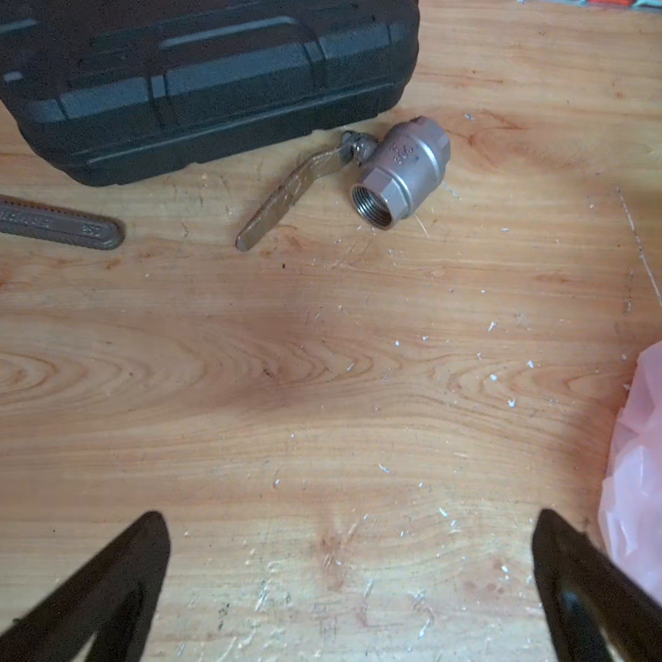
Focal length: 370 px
Aligning the claw with the valve @ (401, 169) in the tool frame takes 3.5 cm right and 6.4 cm up.
Projected onto the approach axis, the distance from the fingertips to the wrench @ (4, 227) comes to 17.0 cm.
The side offset from the fingertips to the wrench @ (4, 227) works out to 21.3 cm left.
Lining my fingers up with the black case @ (199, 81) takes a sideways move of 7.9 cm left.
